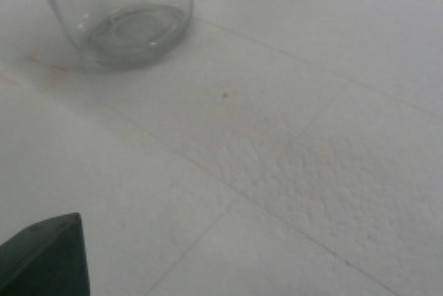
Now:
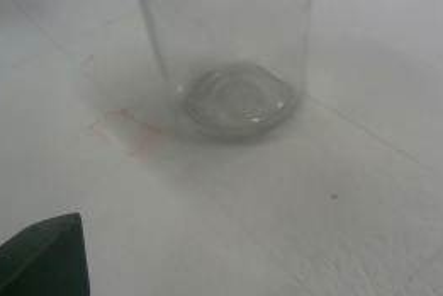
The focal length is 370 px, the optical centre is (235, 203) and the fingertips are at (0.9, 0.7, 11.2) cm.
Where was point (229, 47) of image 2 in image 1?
out of view
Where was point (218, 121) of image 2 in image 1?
[119, 51]
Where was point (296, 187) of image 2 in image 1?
[192, 94]
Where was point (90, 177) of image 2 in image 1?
[5, 118]
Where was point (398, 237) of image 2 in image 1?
[279, 117]
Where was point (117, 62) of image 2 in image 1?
[19, 15]
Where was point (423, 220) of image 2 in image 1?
[300, 101]
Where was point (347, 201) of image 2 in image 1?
[235, 97]
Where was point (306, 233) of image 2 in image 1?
[202, 128]
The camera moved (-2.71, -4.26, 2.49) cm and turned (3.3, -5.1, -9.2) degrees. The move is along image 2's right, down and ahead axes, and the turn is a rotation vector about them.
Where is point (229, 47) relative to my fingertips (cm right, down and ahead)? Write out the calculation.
In image 1: out of view, so can't triangulate
Estimated depth ~ 20.5 cm
Right of the camera = (x - centre x) * depth / focal length = (229 - 235) * 20.5 / 370 = -0.3 cm
Down from the camera = (y - centre y) * depth / focal length = (47 - 203) * 20.5 / 370 = -8.6 cm
Offset = (right, down, depth) - fingertips = (-0.3, -8.6, 20.5) - (0.9, 0.7, 11.2) = (-1.2, -9.3, 9.3) cm
Between the fingers? no
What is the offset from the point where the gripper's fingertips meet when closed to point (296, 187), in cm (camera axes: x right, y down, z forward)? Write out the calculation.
In image 1: (192, 94)
Lens distortion: small
Without the rotation = (192, 94) rotated by (-3.3, 5.1, 9.2) degrees = (241, 114)
Parallax in y = 114 - 187 = -73 px
Pixels from centre = 114 - 203 = -89 px
Depth = (focal length * move down - pixels from centre * move ahead) / parallax = (370 * (-4.26) - (-89) * 2.49) / (-73) = (-1576.2 - (-221.61)) / (-73) = -1354.59 / (-73) = 18.6 cm
Right of the camera = (x - centre x) * depth / focal length = (296 - 235) * 18.6 / 370 = 3.1 cm
Down from the camera = (y - centre y) * depth / focal length = (187 - 203) * 18.6 / 370 = -0.8 cm
Offset = (right, down, depth) - fingertips = (3.1, -0.8, 18.6) - (0.9, 0.7, 11.2) = (2.2, -1.5, 7.4) cm
Between the fingers? no
